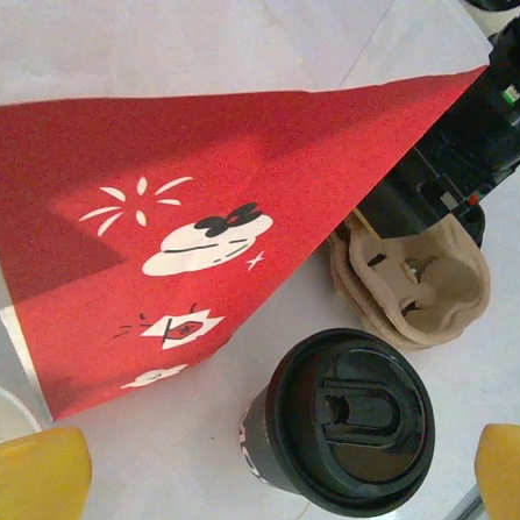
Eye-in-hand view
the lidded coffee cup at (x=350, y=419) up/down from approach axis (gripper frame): down 0.07 metres
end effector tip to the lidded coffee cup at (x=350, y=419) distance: 0.12 metres
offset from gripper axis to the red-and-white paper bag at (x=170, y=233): left 0.03 metres; up 0.03 metres
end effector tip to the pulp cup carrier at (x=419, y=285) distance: 0.30 metres
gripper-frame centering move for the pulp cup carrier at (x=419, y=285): right 0.11 metres; down 0.10 metres
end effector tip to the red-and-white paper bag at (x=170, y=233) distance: 0.06 metres
